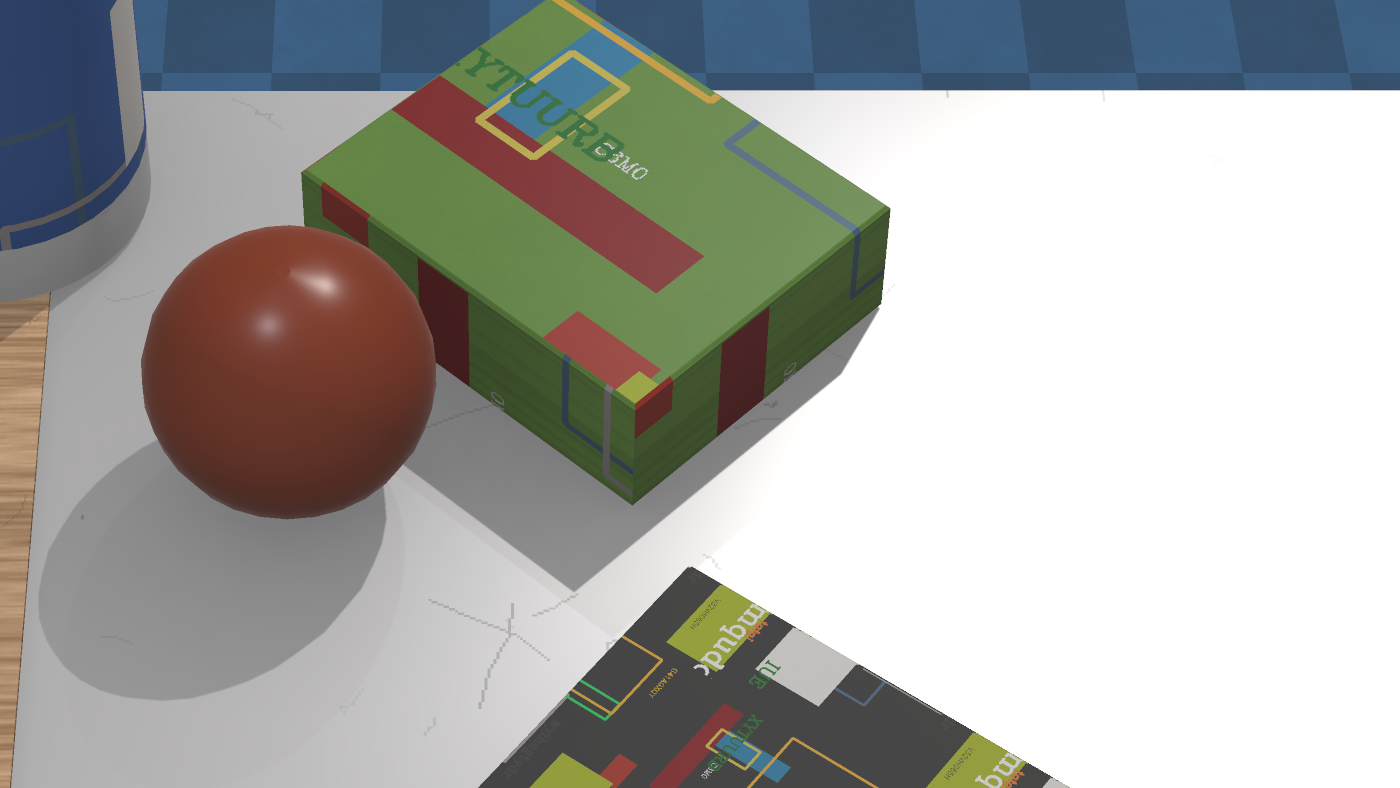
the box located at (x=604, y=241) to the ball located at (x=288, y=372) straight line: 3 inches
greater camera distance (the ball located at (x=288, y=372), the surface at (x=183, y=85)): The surface at (x=183, y=85)
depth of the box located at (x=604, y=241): 31 inches
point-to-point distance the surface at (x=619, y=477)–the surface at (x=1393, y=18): 51 inches
